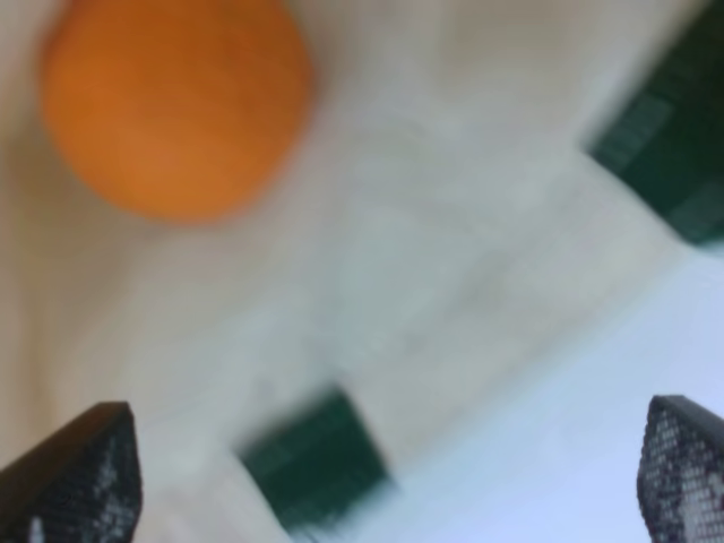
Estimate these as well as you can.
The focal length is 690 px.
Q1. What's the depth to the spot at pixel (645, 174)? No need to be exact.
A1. 7 in

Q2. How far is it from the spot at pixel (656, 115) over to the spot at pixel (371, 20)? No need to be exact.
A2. 4 in

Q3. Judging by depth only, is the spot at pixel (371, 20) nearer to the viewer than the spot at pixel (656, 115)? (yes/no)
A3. no

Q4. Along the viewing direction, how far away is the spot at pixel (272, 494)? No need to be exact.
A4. 10 in

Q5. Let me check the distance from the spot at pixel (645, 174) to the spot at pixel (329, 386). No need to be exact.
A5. 5 in

